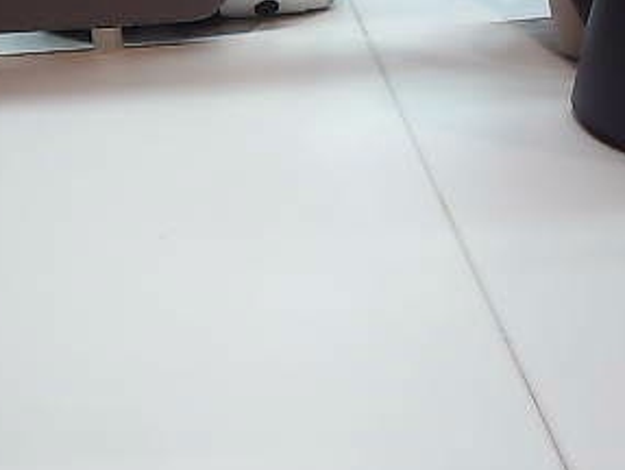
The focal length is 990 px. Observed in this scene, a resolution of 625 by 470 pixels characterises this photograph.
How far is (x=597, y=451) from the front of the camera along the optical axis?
35.4cm

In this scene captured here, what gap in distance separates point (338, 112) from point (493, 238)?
7.01 inches

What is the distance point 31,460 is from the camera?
0.347 m

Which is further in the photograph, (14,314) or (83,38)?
(83,38)

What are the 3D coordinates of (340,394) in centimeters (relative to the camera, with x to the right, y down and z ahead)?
(1.0, 6.0, 38.0)

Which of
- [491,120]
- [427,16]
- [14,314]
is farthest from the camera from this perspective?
[427,16]

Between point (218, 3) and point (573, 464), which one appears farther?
point (218, 3)

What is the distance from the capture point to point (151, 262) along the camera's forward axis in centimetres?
46.7

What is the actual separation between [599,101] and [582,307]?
0.189 m

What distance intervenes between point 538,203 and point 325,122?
6.04 inches

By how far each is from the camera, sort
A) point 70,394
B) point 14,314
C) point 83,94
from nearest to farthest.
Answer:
point 70,394 → point 14,314 → point 83,94

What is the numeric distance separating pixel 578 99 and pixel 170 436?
359 mm

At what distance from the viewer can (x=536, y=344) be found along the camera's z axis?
409 millimetres

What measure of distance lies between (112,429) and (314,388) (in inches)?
3.08

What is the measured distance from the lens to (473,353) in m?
0.403

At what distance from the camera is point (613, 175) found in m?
0.541

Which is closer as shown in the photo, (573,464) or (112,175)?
(573,464)

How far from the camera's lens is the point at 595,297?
0.439m

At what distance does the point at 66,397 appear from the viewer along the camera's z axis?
14.90 inches

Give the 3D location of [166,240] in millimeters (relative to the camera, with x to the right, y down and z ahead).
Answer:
(-72, 3, 486)

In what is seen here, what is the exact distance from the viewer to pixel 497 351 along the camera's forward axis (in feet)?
1.326

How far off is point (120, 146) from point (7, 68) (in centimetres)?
19.1

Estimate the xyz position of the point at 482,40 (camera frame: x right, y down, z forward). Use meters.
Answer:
(0.123, -0.142, 0.740)
